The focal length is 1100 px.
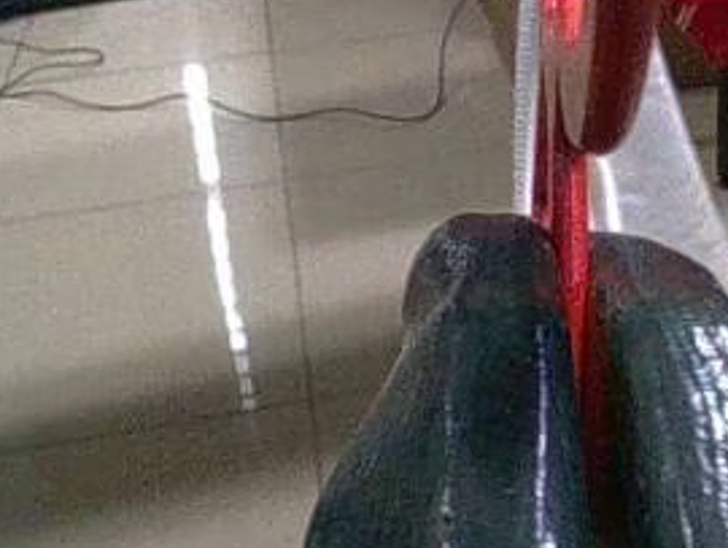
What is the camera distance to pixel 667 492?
0.064m

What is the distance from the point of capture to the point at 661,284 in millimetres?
79

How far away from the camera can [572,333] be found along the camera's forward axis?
8.4 centimetres

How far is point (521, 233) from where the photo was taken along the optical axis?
0.085 metres

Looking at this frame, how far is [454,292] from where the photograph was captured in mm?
78

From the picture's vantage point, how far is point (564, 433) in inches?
2.70

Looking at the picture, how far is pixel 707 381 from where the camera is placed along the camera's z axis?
68 mm
